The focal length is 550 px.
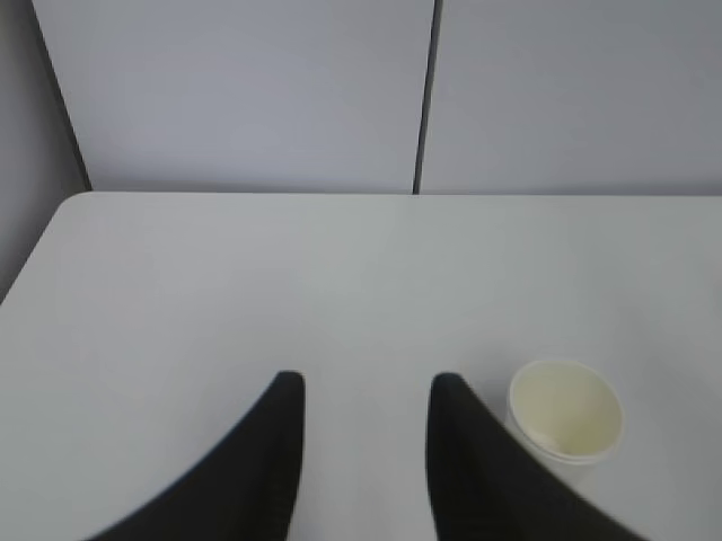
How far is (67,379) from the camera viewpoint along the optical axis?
1.482 ft

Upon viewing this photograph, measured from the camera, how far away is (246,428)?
9.1 cm

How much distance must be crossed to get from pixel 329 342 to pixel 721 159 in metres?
0.531

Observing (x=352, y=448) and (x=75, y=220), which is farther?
(x=75, y=220)

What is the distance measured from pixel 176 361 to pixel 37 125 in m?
0.329

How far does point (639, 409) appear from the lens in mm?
450

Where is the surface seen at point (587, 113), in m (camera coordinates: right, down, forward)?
(0.248, -0.153, 0.613)

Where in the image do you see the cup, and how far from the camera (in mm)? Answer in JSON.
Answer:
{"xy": [564, 411], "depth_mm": 400}

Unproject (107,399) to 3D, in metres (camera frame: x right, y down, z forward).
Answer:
(-0.199, 0.116, 0.439)

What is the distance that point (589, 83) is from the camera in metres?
0.590

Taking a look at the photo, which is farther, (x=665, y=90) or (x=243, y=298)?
(x=665, y=90)

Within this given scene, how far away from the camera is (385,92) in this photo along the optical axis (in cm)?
58.5

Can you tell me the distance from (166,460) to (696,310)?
488 mm

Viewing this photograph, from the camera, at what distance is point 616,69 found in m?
0.581

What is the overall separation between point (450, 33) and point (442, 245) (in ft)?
0.695

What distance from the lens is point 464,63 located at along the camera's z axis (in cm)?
56.3

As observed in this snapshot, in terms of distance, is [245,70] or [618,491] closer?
[618,491]

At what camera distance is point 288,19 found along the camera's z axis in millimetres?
539
